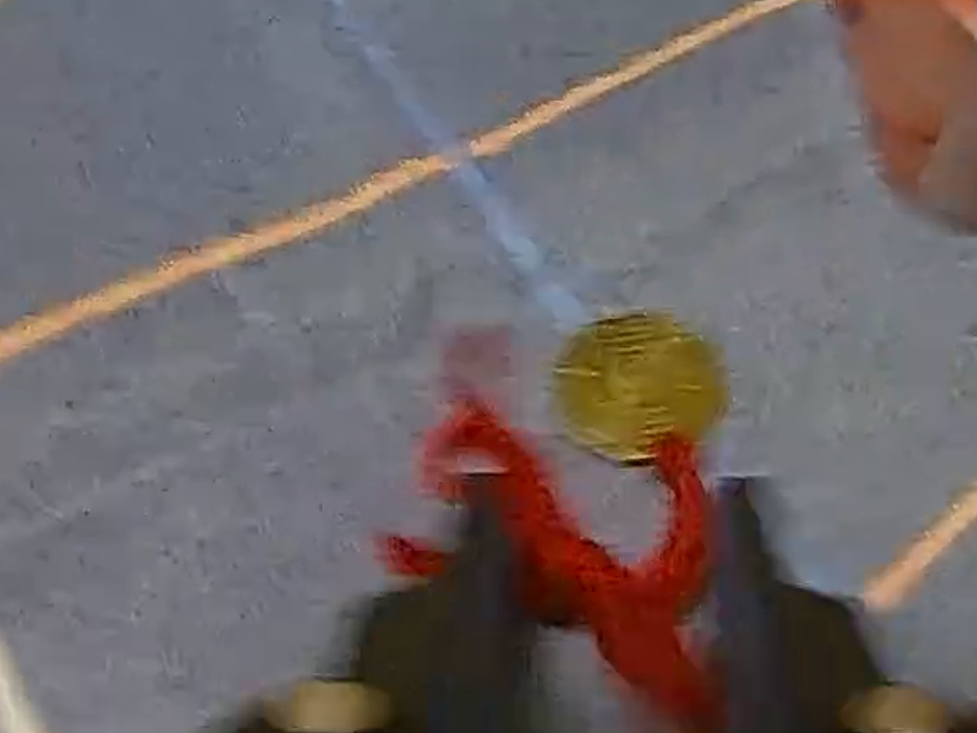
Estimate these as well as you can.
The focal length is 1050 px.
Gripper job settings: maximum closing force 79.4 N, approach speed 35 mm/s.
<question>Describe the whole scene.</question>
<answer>Two dark gripper fingers reach in from the bottom edge, with a fuzzy red cord between and around them and a round gold-colored disc just beyond. The gray surface is crossed by pale orange lines and a light blue line. Part of what looks like a hand shows at the upper right, and the image is somewhat blurry.</answer>
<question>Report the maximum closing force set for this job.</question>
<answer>The maximum closing force is set to 79.4 N.</answer>
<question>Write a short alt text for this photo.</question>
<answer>A dark two-fingered gripper hovers over a gray surface with a red cord and a round gold-colored disc.</answer>
<question>will need to grip the gold medallion at (x=640, y=387), how wide is it</question>
<answer>approximately 24 millimetres</answer>
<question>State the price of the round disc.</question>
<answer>Can't tell from the photo.</answer>
